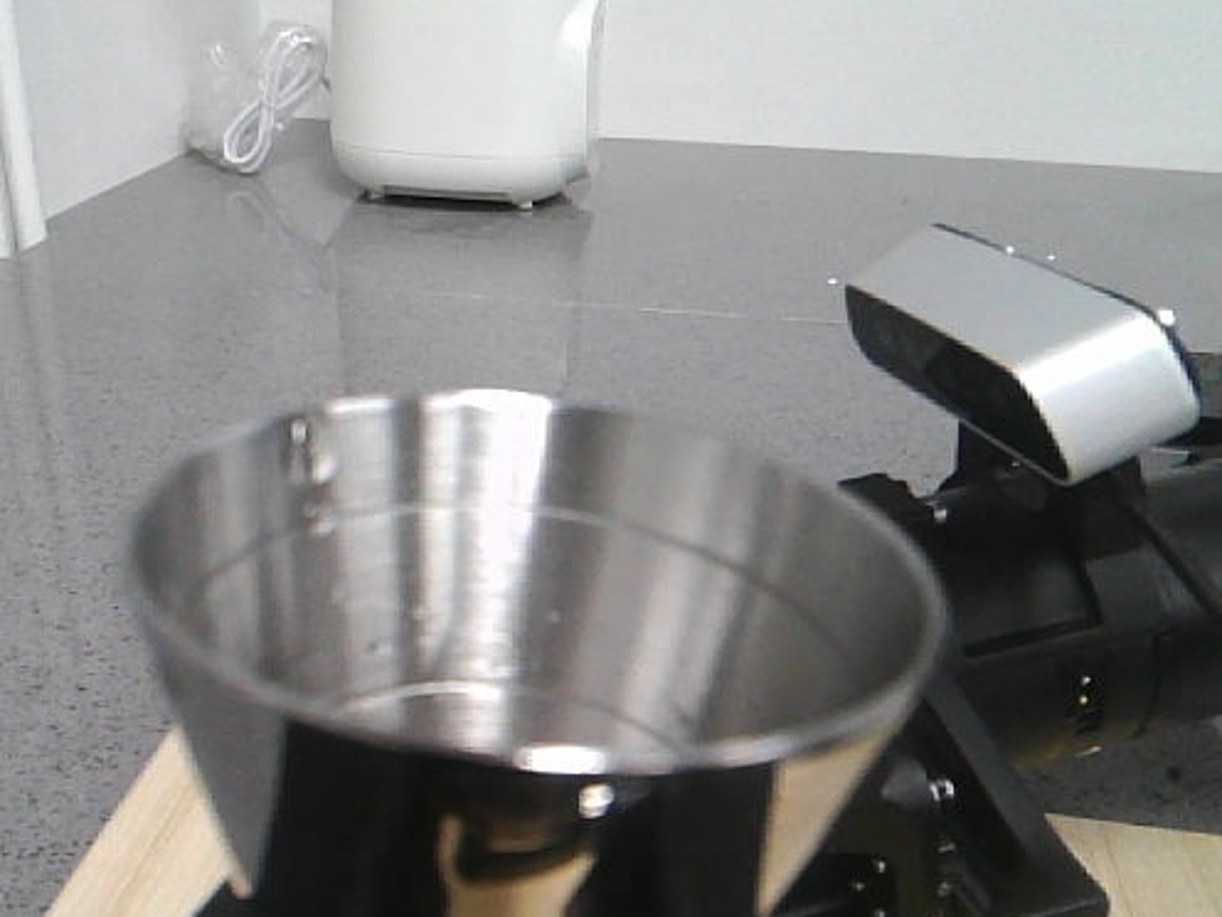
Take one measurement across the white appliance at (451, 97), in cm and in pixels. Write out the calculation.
Physical size ≈ 20.2 cm
Edge pixels: (331, 97), (594, 97)
Size in pixels = 594 − 331 = 263 px
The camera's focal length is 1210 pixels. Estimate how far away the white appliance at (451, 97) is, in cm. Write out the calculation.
Distance from the camera = focal length × physical size / size in pixels = 1210 × 20.2 / 263 = 92.9 cm
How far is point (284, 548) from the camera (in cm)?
9.0
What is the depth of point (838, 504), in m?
0.086
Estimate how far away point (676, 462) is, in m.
0.099
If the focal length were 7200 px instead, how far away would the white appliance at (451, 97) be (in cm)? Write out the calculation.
Distance from the camera = focal length × physical size / size in pixels = 7200 × 20.2 / 263 = 553.0 cm
